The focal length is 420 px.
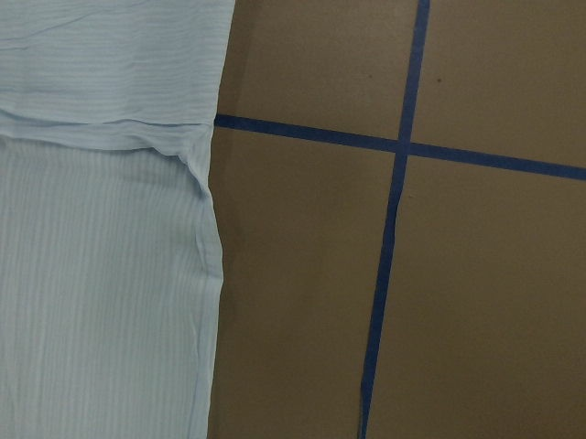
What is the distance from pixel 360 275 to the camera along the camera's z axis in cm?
33.0

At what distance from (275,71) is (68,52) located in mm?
159

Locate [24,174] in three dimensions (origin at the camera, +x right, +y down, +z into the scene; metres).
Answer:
(-0.205, -0.033, 0.320)

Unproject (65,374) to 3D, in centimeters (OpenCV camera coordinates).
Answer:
(-17.3, 11.9, 32.0)

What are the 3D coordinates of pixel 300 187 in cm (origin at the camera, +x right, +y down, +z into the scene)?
(0.5, -2.4, 33.0)

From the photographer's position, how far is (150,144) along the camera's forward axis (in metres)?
0.320

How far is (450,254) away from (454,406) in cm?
11.9

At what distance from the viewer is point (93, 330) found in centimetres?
32.2

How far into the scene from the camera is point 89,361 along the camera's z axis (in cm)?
32.1

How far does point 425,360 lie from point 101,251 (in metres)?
0.265

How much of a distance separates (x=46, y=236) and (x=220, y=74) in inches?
7.15

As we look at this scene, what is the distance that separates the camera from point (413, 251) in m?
0.332

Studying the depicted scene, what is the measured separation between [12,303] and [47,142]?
0.125 meters

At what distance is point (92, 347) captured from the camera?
32.1 centimetres

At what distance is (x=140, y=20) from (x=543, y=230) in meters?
0.355

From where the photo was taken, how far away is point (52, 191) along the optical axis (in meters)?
0.322

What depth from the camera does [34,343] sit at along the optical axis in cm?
32.0

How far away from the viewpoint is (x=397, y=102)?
1.093 ft
